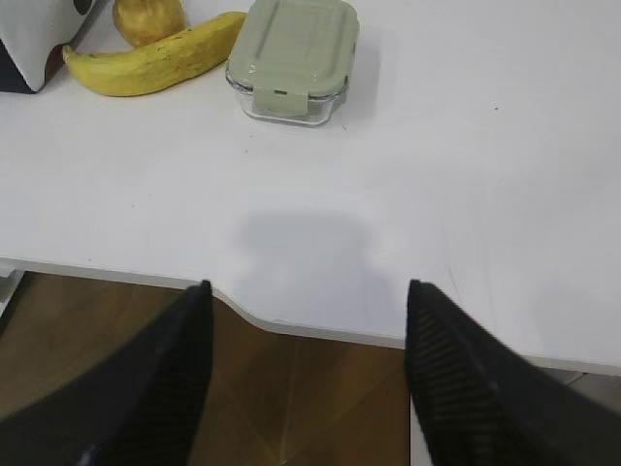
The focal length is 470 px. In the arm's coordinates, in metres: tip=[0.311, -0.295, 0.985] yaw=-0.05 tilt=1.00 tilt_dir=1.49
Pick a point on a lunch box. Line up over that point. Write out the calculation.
Lunch box: pixel (294, 57)
Going straight down, the gripper lands at: (287, 436)
Gap right in the picture ~ 0.002 m
Gap up in the picture ~ 0.284 m
Picture right, in the arm's axes = (cos(yaw), sin(yaw)) = (cos(-0.05), sin(-0.05)) = (0.999, -0.050)
Picture up, in the arm's axes = (-sin(yaw), cos(yaw)) = (0.050, 0.999)
Move = gap right * picture right + gap up * picture up = 0.002 * (0.999, -0.050) + 0.284 * (0.050, 0.999) = (0.016, 0.284) m
Target = tip + move = (0.311, -0.295) + (0.016, 0.284) = (0.327, -0.011) m
Distance to move = sqrt(0.016**2 + 0.284**2) = 0.284 m
Lined up before the move (within 0.02 m)? 0.284 >= 0.02, so no
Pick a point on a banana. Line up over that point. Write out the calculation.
Banana: pixel (154, 57)
Going straight down, the gripper lands at: (287, 436)
Gap right in the picture ~ -0.124 m
Gap up in the picture ~ 0.314 m
Picture right, in the arm's axes = (cos(yaw), sin(yaw)) = (cos(-0.05), sin(-0.05)) = (0.999, -0.050)
Picture up, in the arm's axes = (-sin(yaw), cos(yaw)) = (0.050, 0.999)
Move = gap right * picture right + gap up * picture up = -0.124 * (0.999, -0.050) + 0.314 * (0.050, 0.999) = (-0.108, 0.320) m
Target = tip + move = (0.311, -0.295) + (-0.108, 0.320) = (0.203, 0.025) m
Distance to move = sqrt((-0.108)**2 + 0.320**2) = 0.338 m
Lined up before the move (within 0.02 m)? 0.338 >= 0.02, so no
